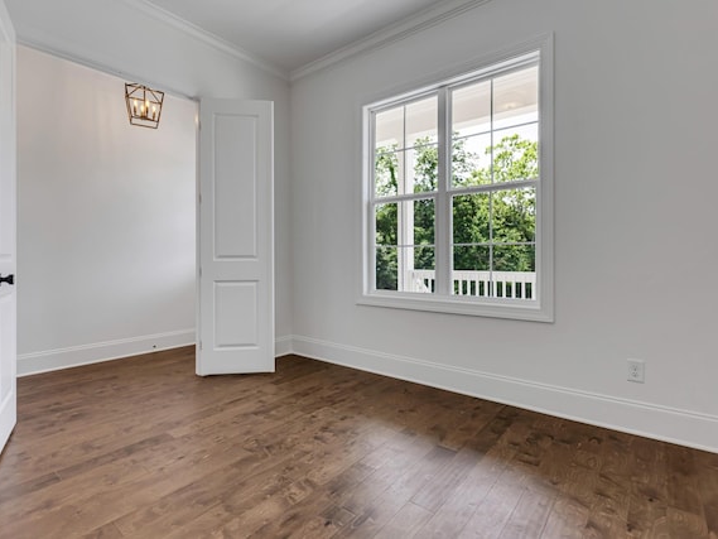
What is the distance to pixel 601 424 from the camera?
237 centimetres

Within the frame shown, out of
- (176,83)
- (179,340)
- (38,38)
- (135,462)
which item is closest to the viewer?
(135,462)

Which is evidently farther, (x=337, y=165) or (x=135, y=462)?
(x=337, y=165)

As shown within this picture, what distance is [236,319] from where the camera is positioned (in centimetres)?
357

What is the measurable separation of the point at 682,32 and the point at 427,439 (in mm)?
2628

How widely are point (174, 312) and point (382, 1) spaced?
3.87 m

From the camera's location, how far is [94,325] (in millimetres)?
4140

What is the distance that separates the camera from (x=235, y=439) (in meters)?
2.28

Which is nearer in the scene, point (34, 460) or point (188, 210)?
point (34, 460)

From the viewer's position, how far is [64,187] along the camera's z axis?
3987 mm

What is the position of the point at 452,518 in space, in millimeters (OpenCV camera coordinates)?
(368, 977, 1569)

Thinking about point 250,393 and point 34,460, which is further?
point 250,393

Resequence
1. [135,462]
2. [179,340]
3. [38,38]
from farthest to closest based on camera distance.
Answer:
1. [179,340]
2. [38,38]
3. [135,462]

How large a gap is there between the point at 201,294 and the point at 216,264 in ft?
0.94

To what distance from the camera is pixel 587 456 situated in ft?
6.62

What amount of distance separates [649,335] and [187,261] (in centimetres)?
467

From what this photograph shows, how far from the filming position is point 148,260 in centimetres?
463

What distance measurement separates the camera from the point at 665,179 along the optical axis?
2.17 m

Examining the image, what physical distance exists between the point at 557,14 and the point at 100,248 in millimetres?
4505

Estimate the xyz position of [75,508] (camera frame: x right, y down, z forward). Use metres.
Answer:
(-1.14, 0.96, 1.67)

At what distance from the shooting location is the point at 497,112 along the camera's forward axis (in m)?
2.92

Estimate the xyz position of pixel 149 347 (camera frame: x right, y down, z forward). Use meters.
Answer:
(-2.29, 0.86, 4.52)

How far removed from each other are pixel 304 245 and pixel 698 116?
3198 millimetres
